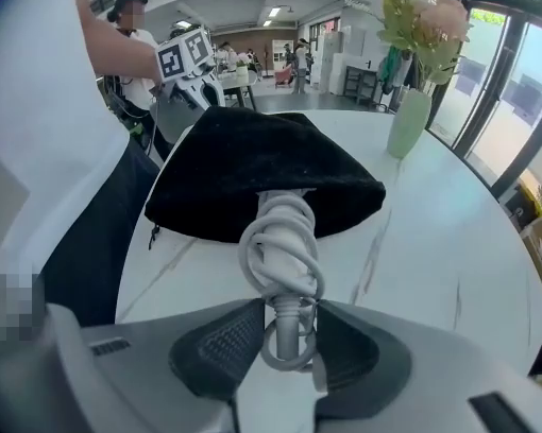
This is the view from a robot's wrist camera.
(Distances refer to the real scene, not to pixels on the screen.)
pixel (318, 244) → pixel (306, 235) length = 6.9 centimetres.
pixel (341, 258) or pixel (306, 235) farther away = Pixel (341, 258).
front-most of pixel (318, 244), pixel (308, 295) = Pixel (308, 295).
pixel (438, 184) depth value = 19.7 centimetres.
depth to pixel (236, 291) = 14.1 centimetres.
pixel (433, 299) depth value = 10.4 centimetres.
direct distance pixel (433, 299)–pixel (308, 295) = 14.8 centimetres.
